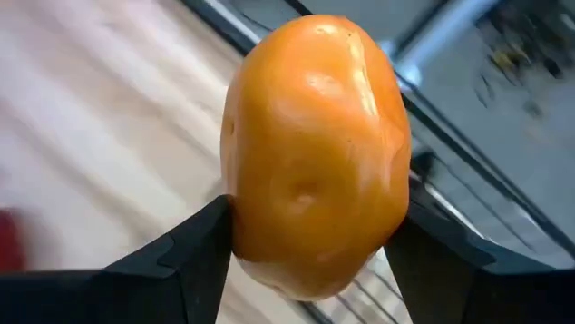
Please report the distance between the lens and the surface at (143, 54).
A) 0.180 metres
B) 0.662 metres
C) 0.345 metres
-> C
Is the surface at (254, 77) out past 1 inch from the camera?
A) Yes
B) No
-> A
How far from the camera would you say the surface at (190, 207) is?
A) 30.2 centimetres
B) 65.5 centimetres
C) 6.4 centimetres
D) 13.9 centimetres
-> A
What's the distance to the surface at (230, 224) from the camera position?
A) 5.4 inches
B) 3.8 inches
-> B
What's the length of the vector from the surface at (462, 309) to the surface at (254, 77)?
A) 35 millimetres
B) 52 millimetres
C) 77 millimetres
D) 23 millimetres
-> C
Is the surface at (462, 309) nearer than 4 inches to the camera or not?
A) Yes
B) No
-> A
